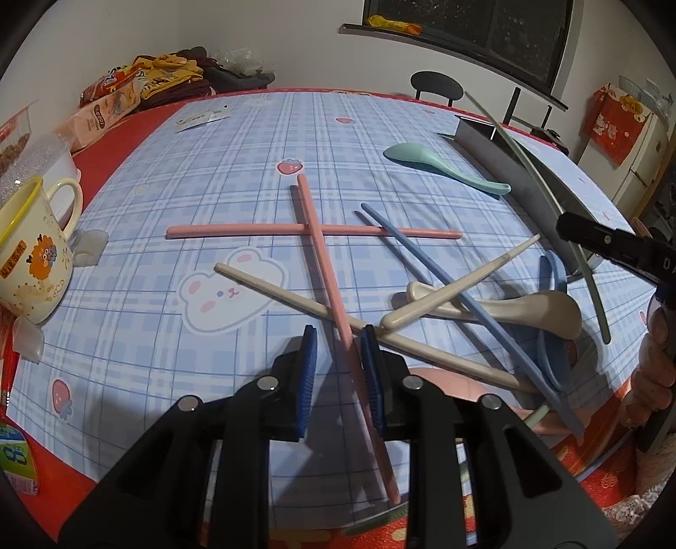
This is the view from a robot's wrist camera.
From this vantage point, how far off is the pink chopstick seen at [321, 257]?
Answer: The pink chopstick seen at [321, 257] sits 155 mm from the camera.
Would you say the pink spoon seen at [465, 380] sits under 50 mm away from the camera? True or false?
Answer: False.
From the camera, how far is the surface at [230, 163]?
Answer: Along the camera's viewing axis, the surface at [230, 163] is 233 mm out.
Would you say the surface at [415, 101] is behind the surface at [447, 123], depth-wise, from the camera's view? True or false?
Answer: True.
Order the surface at [228, 283] and the surface at [319, 476] by distance to the camera: which is closest?
Answer: Checking the surface at [228, 283] against the surface at [319, 476], the one with less depth is the surface at [319, 476].
Depth to the surface at [193, 191], please.
Answer: From the lens, the surface at [193, 191] is about 201 mm away.
What's the distance from my viewpoint to the surface at [253, 168]?
Answer: The surface at [253, 168] is at a depth of 228 mm.
Let me check the distance from the pink spoon seen at [465, 380] to the pink chopstick seen at [321, 257].
Answer: Measured in 3D, the distance from the pink spoon seen at [465, 380] to the pink chopstick seen at [321, 257] is 105 mm.
